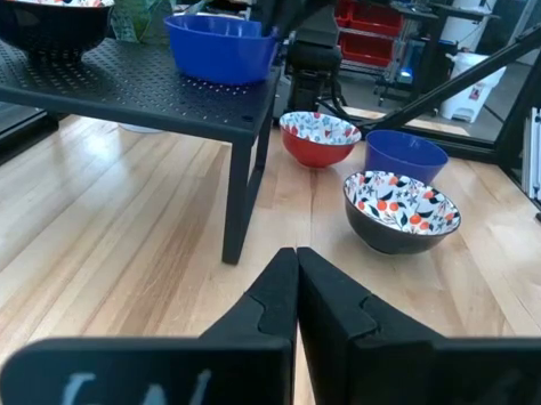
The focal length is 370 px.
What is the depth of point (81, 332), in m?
0.265
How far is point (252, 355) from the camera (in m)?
0.034
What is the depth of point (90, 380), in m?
0.035
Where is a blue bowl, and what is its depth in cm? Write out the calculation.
Pixel: (224, 53)
Opposite edges: (170, 42), (273, 58)
Size in the image = √((273 − 170)² + (58 − 42)²) = 104 px
Real size ≈ 10.0 cm
Depth = focal length × real size / size in the image = 370 × 10.0 / 104 = 35.6 cm
